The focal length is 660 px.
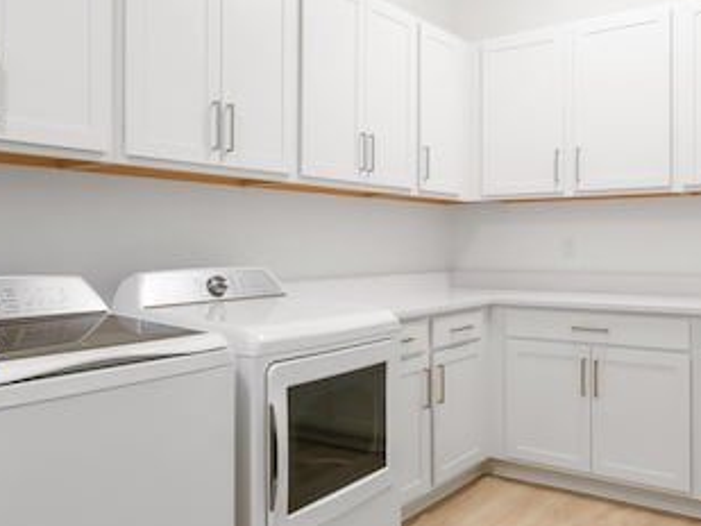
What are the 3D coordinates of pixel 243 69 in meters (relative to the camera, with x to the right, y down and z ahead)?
(-0.37, -0.69, 2.37)

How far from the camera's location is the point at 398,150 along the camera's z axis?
3171mm

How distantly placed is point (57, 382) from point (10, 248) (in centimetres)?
85

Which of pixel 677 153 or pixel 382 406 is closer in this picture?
pixel 382 406

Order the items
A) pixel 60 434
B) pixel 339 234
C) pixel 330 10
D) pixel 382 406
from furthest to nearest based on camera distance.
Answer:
1. pixel 339 234
2. pixel 330 10
3. pixel 382 406
4. pixel 60 434

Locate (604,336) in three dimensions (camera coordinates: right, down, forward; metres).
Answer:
(1.18, 0.34, 2.98)

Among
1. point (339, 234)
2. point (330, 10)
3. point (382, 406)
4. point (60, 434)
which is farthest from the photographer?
point (339, 234)

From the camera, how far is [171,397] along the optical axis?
65.0 inches

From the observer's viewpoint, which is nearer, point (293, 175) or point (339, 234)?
point (293, 175)

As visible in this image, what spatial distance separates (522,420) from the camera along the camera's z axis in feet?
10.7

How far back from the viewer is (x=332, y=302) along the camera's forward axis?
8.07 ft

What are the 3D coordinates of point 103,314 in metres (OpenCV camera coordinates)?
(-0.73, 0.15, 2.06)

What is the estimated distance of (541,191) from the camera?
343cm

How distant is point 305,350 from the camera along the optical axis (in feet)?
6.46

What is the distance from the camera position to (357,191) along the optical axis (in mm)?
3035

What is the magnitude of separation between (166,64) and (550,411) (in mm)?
2304

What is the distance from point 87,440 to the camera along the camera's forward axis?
1489mm

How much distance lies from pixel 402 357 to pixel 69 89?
1.58m

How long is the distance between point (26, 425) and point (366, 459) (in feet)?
3.70

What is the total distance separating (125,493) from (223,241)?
1.34 metres

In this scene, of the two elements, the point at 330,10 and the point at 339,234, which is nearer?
the point at 330,10

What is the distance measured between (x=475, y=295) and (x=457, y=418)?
0.72 meters

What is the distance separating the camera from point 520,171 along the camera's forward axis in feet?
11.5
